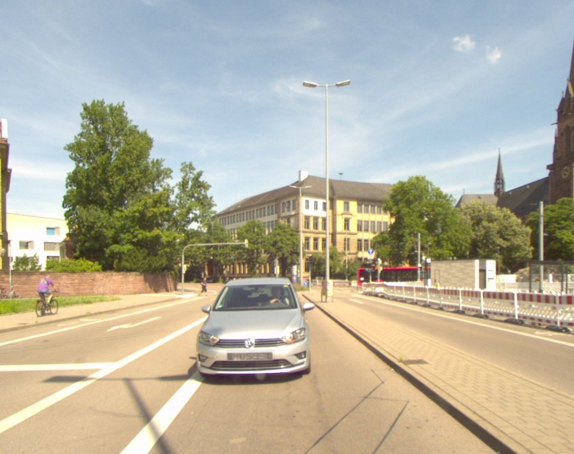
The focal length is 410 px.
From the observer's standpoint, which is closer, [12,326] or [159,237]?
[12,326]

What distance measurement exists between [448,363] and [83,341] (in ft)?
32.1

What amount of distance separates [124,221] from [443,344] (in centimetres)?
4350

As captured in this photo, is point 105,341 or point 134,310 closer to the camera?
point 105,341

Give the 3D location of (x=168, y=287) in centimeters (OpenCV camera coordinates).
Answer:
(-1426, 738, 4896)

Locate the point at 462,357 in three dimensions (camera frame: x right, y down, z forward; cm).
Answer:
(354, 264, 816)

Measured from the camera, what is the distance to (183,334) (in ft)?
41.0

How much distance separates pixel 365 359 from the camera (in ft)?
26.3

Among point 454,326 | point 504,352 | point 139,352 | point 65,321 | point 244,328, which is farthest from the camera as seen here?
point 65,321

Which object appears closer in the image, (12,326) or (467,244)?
(12,326)

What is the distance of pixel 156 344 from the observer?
10705 millimetres

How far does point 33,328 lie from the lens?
48.2 feet

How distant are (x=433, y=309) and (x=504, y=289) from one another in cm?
1466

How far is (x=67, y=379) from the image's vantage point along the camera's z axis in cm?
697

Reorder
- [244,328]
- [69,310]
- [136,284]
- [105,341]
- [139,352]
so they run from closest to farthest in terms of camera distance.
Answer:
[244,328] < [139,352] < [105,341] < [69,310] < [136,284]

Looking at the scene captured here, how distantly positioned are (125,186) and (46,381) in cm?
4326

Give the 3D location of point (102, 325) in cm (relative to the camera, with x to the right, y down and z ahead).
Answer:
(-722, 387, 1566)

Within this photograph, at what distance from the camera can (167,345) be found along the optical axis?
10.5 m

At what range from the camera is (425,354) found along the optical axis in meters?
7.88

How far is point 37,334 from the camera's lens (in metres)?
13.5

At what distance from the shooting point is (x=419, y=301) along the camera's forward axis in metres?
24.4

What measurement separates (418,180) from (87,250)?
5827 centimetres

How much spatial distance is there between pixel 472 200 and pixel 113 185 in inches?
2539
